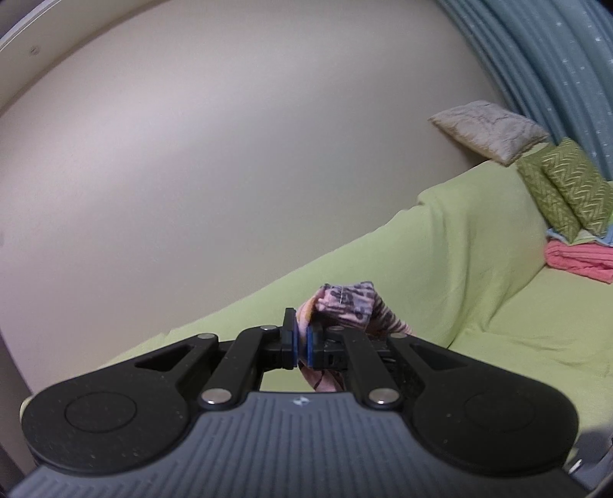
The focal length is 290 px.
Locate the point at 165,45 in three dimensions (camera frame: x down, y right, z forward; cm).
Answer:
(-93.2, -63.5, 97.1)

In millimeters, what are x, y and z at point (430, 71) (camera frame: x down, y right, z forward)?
(-868, 630, 1123)

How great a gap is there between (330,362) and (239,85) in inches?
46.66

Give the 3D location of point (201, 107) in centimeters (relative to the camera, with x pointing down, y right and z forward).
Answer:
(-56.0, -40.3, 100.1)

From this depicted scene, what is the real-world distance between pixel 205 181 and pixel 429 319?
896mm

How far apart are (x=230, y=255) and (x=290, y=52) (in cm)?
90.0

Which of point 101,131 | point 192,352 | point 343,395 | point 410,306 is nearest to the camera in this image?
point 343,395

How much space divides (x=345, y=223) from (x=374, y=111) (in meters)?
0.504

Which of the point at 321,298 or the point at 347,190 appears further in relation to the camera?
the point at 347,190

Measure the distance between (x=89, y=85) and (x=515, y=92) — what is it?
2118 mm

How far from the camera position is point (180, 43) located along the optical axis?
979 millimetres

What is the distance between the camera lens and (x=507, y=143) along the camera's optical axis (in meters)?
0.839

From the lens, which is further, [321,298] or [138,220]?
[138,220]

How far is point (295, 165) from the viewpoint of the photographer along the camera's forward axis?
3.461 feet

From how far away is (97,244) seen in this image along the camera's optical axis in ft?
3.110

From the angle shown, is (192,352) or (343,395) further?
(192,352)

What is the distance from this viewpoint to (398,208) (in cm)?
111.5

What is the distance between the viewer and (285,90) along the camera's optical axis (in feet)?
3.423

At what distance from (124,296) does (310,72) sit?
1.190m

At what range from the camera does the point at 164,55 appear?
38.30 inches

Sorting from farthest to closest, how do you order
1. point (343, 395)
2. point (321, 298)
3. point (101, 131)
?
point (101, 131), point (321, 298), point (343, 395)

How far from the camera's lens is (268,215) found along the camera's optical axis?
1.046 m

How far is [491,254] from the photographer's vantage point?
0.769 meters
